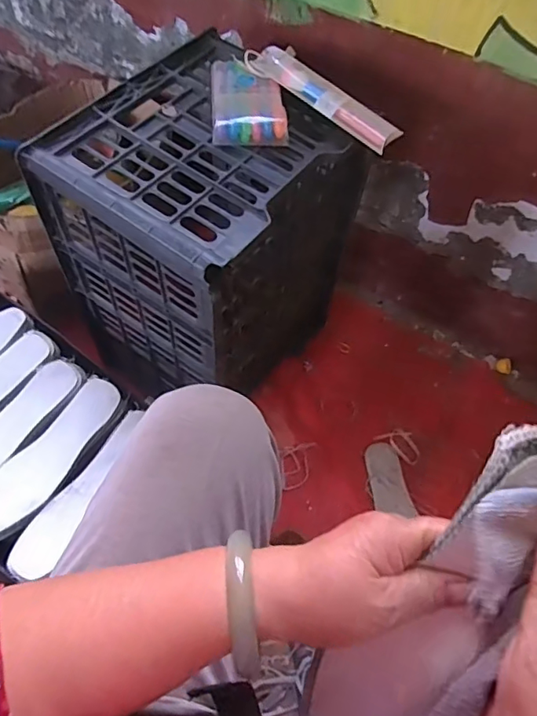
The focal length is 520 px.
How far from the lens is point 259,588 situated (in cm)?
27.4

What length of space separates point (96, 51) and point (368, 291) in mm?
690

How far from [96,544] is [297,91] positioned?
535 millimetres

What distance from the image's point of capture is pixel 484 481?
0.851ft

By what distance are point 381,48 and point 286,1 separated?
0.489 ft

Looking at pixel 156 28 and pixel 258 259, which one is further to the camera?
pixel 156 28

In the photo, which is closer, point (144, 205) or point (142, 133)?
point (144, 205)

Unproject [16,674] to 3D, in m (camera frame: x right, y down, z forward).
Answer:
(-0.126, 0.158, 0.259)

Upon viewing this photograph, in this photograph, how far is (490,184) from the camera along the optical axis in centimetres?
77.7

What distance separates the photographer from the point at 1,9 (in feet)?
3.258

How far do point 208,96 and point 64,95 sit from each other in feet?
1.488

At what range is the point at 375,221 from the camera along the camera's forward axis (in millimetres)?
941

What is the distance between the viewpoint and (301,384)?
96.3 centimetres

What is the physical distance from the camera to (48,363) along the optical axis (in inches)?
28.92

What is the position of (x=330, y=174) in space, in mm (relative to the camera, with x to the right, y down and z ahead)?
(80, -235, 666)

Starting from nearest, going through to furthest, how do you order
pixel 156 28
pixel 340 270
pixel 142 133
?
pixel 142 133 < pixel 156 28 < pixel 340 270

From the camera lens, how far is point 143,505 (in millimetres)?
399

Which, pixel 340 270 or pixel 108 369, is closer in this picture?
pixel 108 369

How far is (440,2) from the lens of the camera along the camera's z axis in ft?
2.079

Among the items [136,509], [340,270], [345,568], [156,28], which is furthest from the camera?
[340,270]

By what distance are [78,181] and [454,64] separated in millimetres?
503

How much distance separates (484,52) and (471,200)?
218 mm

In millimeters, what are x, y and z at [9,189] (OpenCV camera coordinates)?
(-458, -297, 917)
